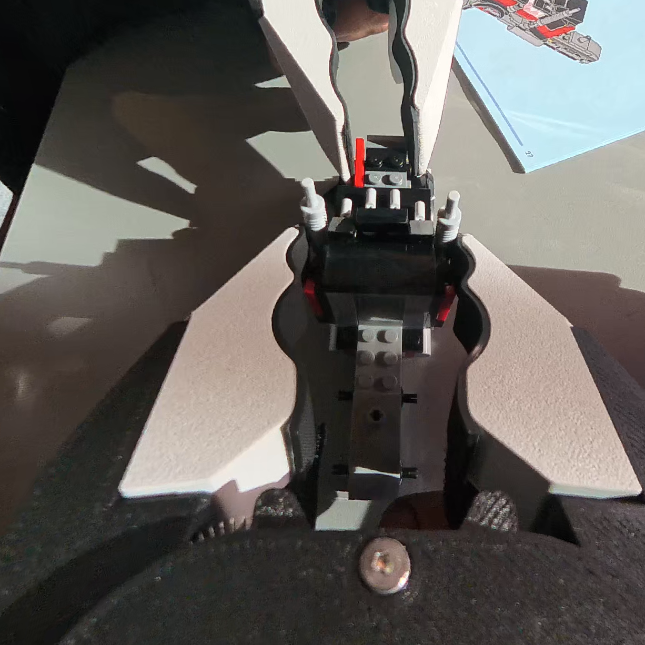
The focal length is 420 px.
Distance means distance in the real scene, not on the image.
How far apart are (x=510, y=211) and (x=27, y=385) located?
0.728 ft

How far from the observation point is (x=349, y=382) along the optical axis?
168 mm

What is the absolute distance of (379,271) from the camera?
12.3 cm

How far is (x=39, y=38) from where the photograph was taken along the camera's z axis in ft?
0.862

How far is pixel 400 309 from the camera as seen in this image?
0.438ft

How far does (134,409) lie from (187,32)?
278 mm

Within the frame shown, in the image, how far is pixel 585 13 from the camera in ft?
0.628

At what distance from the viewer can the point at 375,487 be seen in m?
0.139

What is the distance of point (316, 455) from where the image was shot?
163mm

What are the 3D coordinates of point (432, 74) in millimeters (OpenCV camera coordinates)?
(41, -90, 140)

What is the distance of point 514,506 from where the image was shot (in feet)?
0.220

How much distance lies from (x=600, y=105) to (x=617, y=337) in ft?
0.379

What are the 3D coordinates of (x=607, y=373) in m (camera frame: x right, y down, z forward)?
(0.057, 0.010, 0.076)

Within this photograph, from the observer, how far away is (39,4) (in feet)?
0.811

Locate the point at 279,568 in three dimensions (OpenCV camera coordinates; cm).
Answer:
(-0.4, 2.8, 5.5)
